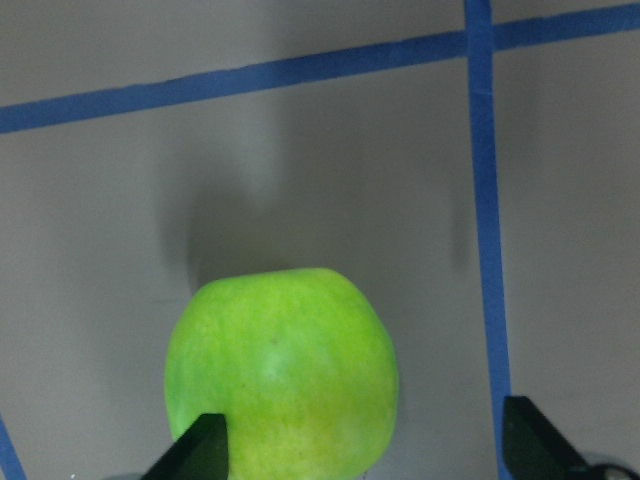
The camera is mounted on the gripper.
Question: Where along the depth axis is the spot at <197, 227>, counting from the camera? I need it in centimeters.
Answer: 18.7 centimeters from the camera.

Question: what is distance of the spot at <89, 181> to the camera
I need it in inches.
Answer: Estimated at 7.1 inches.

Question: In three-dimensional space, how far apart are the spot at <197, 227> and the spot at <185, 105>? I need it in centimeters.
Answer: Roughly 4.7 centimeters.

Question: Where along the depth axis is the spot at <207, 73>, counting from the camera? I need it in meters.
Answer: The depth is 0.171 meters.

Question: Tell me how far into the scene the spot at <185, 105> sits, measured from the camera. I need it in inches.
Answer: I'd say 6.8 inches.

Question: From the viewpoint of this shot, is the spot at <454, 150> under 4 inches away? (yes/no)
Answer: No.

